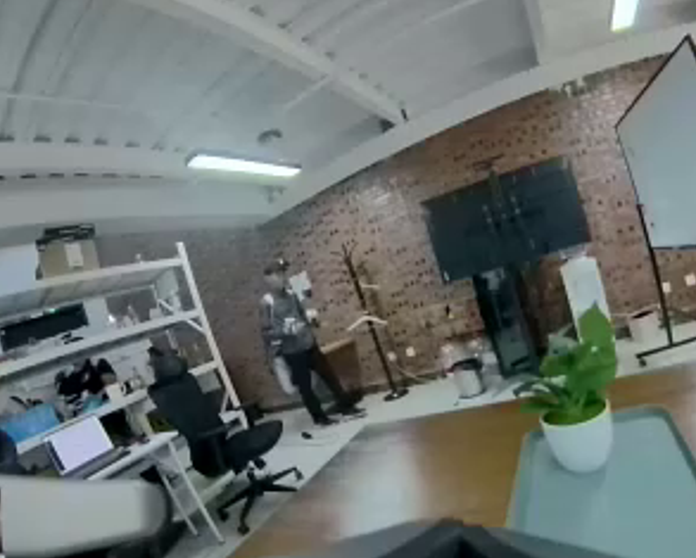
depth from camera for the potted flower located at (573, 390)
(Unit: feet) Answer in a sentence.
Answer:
From where the picture was taken, the potted flower located at (573, 390) is about 1.3 ft away.
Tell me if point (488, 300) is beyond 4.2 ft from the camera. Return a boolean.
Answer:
True
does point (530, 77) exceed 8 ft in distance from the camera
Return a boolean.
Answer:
True
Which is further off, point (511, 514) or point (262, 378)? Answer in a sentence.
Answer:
Of the pair point (511, 514) and point (262, 378), the one farther out is point (262, 378).
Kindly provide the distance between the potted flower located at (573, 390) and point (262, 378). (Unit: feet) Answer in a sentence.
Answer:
Measured in 3D, the distance from the potted flower located at (573, 390) to point (262, 378) is 17.5 ft.
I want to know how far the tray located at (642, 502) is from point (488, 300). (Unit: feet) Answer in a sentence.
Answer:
Point (488, 300) lies at a distance from the tray located at (642, 502) of about 9.4 ft.
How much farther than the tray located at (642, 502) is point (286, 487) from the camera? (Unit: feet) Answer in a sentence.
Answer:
With the tray located at (642, 502) set to zero depth, point (286, 487) sits at 7.0 ft.
